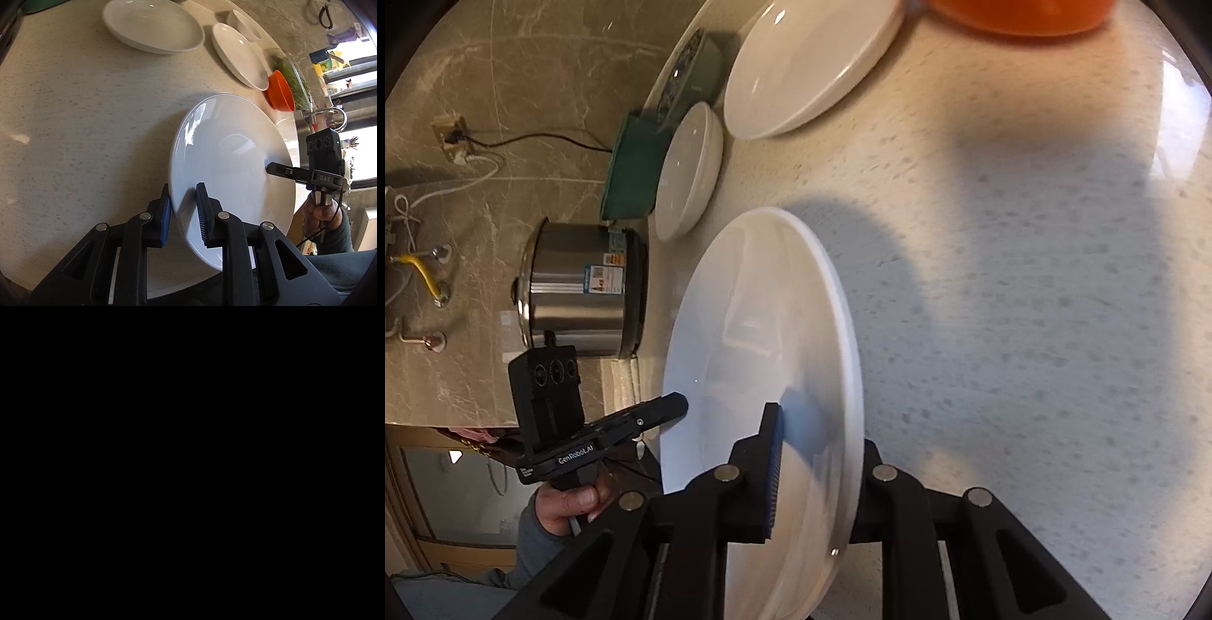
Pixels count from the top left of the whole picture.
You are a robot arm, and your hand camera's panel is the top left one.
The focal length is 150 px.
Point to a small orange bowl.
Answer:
(282,92)

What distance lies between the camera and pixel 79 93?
11.5 centimetres

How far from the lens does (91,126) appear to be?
4.76 inches

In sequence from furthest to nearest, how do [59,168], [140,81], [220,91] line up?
1. [220,91]
2. [140,81]
3. [59,168]

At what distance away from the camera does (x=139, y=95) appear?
5.97 inches

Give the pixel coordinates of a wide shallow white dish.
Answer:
(153, 26)

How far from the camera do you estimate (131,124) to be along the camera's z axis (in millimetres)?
144

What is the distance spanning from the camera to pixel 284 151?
0.192 meters

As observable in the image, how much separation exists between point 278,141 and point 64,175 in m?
0.277

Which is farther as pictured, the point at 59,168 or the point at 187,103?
the point at 187,103

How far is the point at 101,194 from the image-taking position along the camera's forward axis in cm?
11.7

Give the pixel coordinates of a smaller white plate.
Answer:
(241,57)

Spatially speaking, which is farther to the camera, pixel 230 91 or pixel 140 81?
pixel 230 91

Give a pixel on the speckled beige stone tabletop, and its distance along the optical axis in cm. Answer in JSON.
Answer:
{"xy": [77, 122], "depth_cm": 11.4}

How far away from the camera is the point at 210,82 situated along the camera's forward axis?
8.33 inches

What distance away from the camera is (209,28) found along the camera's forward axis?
0.251 meters

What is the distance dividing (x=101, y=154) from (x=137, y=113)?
59 millimetres

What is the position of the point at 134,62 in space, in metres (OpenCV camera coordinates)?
(-0.064, -0.114, 0.150)

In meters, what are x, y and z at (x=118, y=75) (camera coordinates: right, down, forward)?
(-0.077, -0.089, 0.139)

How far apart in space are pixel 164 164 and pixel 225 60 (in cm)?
22.5

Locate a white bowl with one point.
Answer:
(245, 23)

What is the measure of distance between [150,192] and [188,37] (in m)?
0.244
